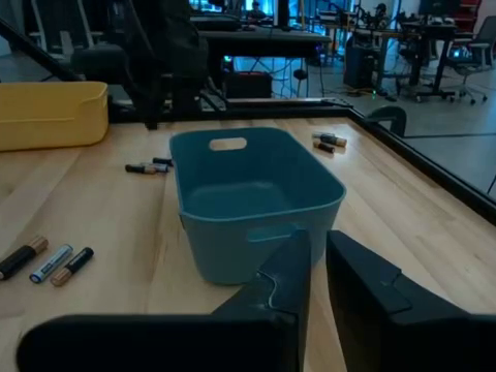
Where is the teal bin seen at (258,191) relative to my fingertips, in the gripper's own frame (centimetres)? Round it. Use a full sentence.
In the end effector's own frame, reaching the teal bin seen at (258,191) takes a move of 4 cm left, 10 cm down and 31 cm forward.
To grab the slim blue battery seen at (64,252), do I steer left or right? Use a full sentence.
To grasp the slim blue battery seen at (64,252), the jaws have to slide left.
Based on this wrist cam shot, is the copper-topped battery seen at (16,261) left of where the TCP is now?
Yes.
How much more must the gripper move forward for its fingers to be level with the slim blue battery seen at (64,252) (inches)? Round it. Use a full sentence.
Ignoring sideways offset, the slim blue battery seen at (64,252) is ahead of the fingertips along the approach axis by 7 in.
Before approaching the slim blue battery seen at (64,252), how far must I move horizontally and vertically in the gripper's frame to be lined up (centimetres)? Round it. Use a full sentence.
The sideways and vertical offset from the gripper's axis to the slim blue battery seen at (64,252) is 22 cm left and 11 cm down.
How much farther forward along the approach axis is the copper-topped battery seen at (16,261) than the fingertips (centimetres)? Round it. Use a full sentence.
Projected onto the approach axis, the distance from the fingertips to the copper-topped battery seen at (16,261) comes to 16 cm.
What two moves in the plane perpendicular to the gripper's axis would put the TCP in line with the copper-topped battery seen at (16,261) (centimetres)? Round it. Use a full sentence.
The alignment correction needed for the copper-topped battery seen at (16,261) in gripper coordinates is 25 cm left and 11 cm down.
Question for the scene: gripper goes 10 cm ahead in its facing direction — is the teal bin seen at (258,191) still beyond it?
Yes.
